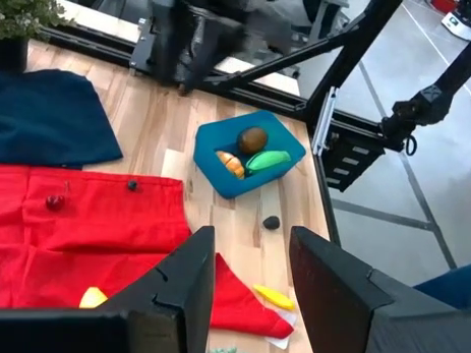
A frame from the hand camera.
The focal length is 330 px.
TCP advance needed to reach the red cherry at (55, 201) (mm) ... 315
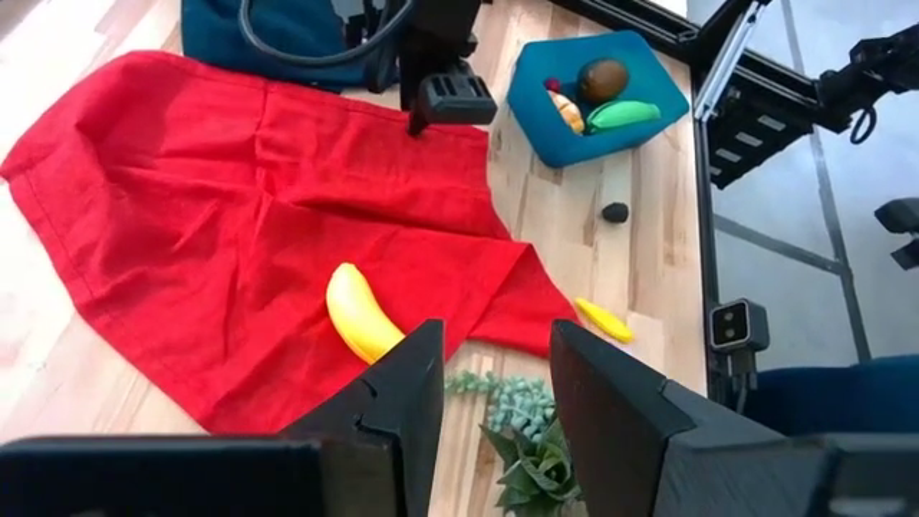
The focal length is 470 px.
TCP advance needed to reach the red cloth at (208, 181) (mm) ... 276
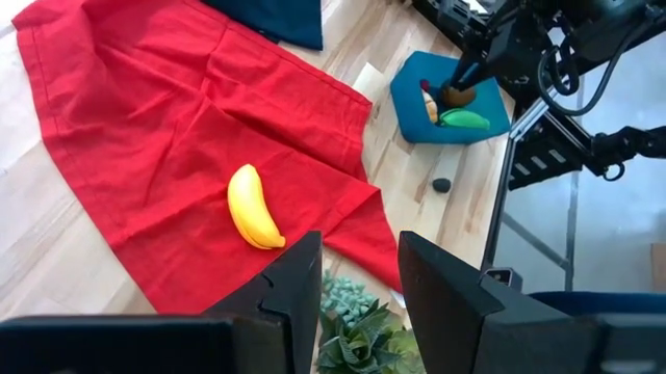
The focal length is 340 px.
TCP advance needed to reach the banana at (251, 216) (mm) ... 221
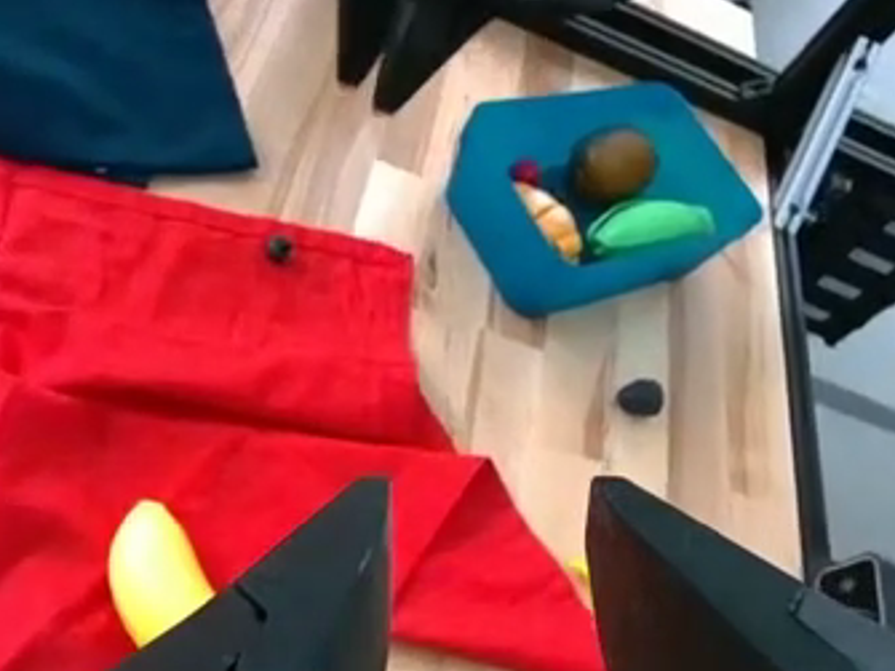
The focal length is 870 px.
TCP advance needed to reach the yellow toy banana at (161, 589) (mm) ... 207
